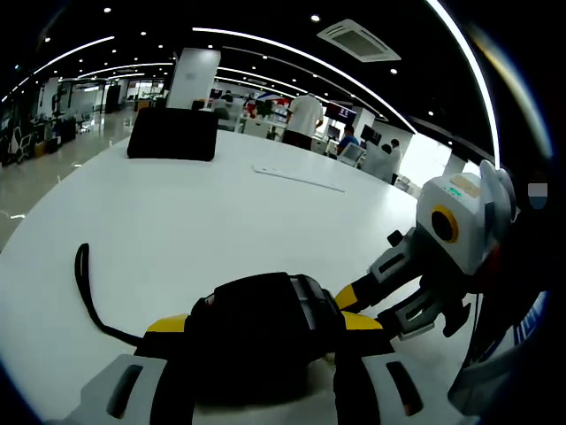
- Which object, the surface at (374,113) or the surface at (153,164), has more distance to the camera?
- That would be the surface at (374,113).
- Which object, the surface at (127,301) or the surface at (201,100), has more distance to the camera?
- That would be the surface at (201,100).
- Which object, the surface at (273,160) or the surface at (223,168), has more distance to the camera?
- That would be the surface at (273,160).
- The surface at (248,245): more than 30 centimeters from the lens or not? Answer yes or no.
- no
